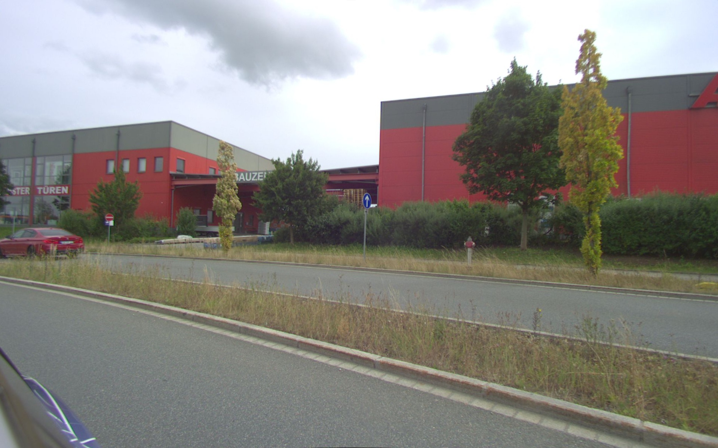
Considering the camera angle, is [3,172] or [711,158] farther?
[3,172]

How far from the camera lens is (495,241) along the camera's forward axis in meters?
20.9

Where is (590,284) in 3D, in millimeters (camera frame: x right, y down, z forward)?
(5592, 1417, 8799)

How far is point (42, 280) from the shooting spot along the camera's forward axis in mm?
10255

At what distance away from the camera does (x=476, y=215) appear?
19.4 metres

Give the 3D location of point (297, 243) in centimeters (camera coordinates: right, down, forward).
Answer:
(-402, 144, 2669)

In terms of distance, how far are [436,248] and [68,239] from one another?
58.4 ft

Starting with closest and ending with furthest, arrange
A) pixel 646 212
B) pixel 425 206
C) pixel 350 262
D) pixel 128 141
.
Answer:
pixel 350 262 → pixel 646 212 → pixel 425 206 → pixel 128 141

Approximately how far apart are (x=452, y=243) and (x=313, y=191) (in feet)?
32.4

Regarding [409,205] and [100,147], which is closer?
[409,205]

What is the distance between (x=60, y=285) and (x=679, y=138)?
33.1m

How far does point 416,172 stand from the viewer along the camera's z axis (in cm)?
2972

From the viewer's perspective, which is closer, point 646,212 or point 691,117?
point 646,212

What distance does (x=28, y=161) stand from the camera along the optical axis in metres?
49.5

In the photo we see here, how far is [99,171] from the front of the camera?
4065 centimetres

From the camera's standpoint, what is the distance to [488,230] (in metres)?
20.4

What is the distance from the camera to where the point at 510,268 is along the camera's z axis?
37.9 feet

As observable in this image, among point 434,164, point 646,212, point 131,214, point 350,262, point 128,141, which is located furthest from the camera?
point 128,141

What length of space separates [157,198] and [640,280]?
39769 mm

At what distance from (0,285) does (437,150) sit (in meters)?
26.2

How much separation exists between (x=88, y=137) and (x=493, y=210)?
142 ft

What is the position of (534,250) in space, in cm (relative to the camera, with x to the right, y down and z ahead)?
(869, 129, 1789)

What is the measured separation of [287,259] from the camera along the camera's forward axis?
14.9 metres
